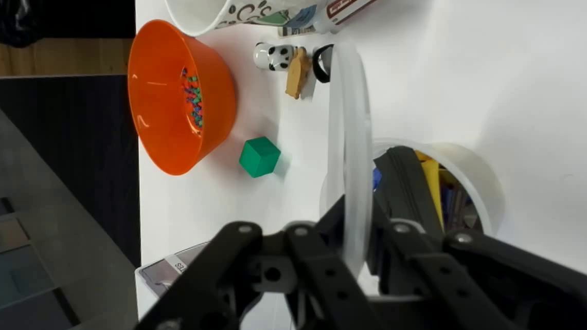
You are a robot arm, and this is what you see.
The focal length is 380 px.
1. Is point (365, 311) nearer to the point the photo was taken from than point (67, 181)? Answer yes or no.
yes
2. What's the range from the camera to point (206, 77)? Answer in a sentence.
Point (206, 77) sits about 15.1 inches away.
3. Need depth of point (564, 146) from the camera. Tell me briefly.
9.0 inches, roughly.
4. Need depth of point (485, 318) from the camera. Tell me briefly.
Roughly 3.1 inches from the viewpoint.
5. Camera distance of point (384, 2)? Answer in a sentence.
That's 11.7 inches.
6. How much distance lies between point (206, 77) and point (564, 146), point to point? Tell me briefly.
Somewhere around 12.0 inches.
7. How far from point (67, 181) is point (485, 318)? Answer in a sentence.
They're about 162.0 inches apart.
